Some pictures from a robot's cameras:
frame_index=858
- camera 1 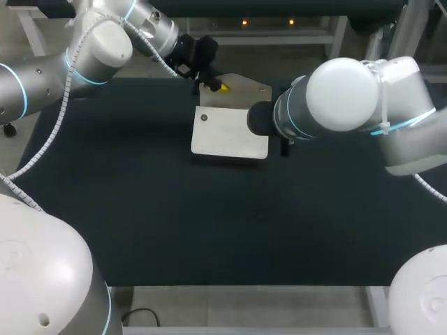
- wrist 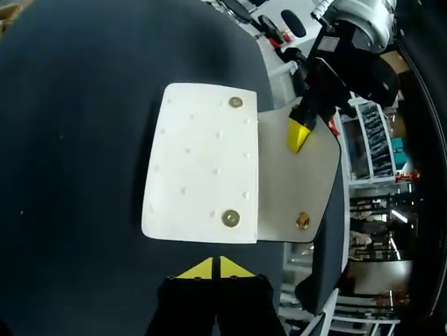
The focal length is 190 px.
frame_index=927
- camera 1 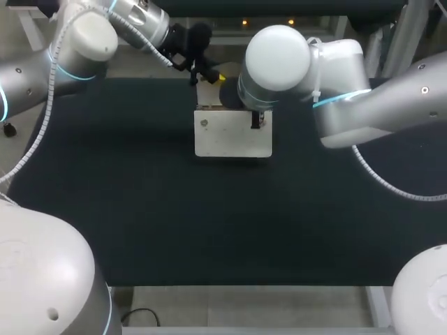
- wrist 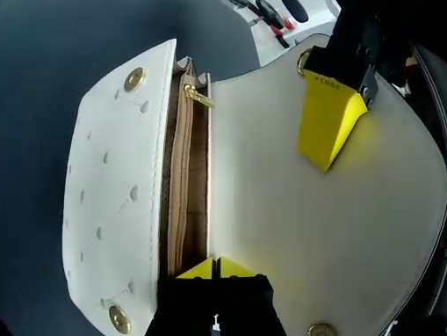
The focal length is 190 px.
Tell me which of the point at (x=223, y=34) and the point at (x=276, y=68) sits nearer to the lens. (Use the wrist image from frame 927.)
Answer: Looks like the point at (x=276, y=68).
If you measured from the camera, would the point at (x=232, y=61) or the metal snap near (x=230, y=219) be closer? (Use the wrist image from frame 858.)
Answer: I'd say the metal snap near (x=230, y=219).
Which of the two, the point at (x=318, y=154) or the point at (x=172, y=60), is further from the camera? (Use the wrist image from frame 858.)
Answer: The point at (x=172, y=60), by depth.
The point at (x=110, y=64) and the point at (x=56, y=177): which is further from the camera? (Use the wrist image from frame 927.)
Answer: The point at (x=110, y=64) is the more distant one.
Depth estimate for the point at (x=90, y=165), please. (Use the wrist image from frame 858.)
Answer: Roughly 181 mm from the viewpoint.
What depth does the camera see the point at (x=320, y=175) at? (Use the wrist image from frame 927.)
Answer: 82 mm.
